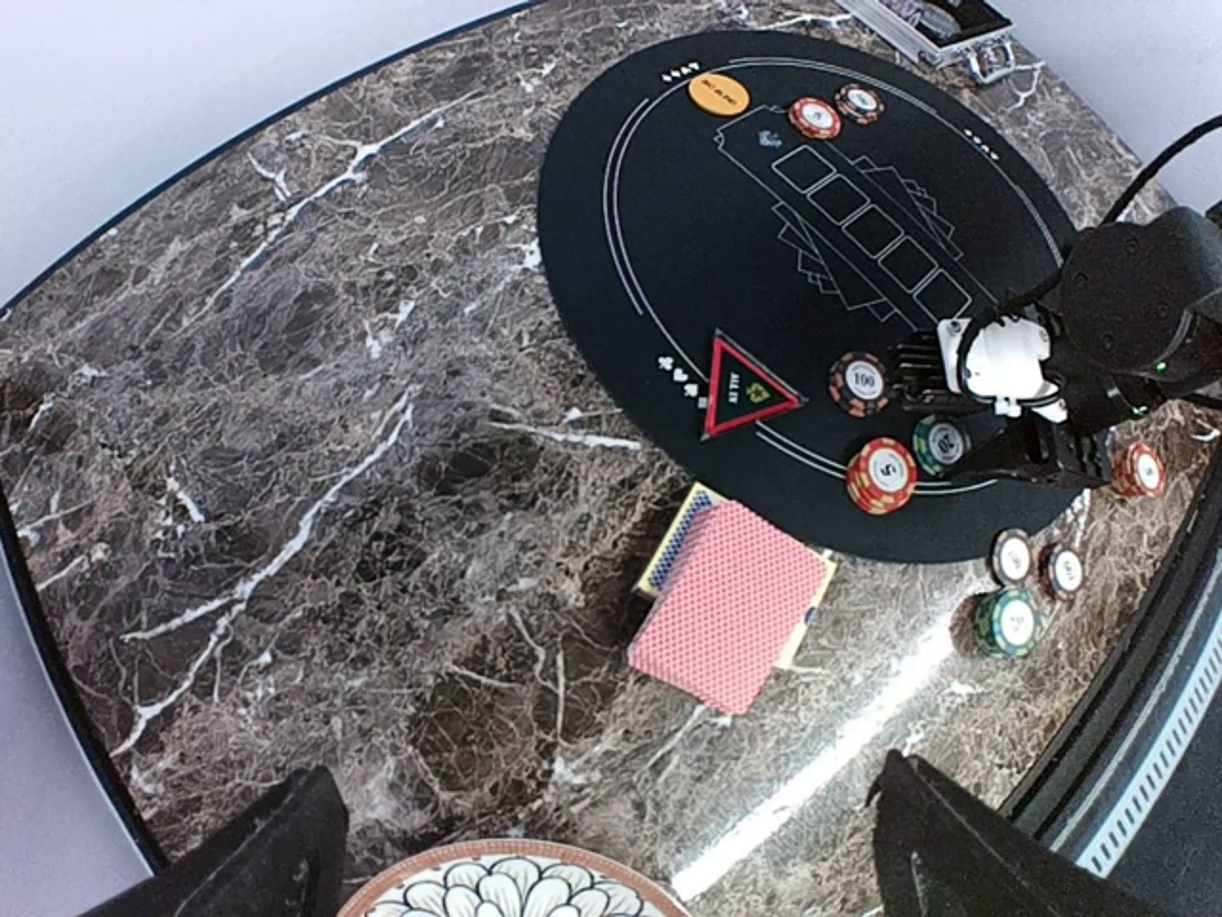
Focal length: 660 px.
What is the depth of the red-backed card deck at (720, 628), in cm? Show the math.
True size ~ 9.2 cm
Opposite edges: (688, 692), (773, 525)
Apparent size = sqrt((773 - 688)**2 + (692 - 525)**2) = 187 px
Distance = focal length * true size / apparent size = 660 * 9.2 / 187 = 32.5 cm
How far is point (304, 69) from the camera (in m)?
0.43
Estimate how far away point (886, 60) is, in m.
0.51
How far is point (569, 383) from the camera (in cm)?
37.7
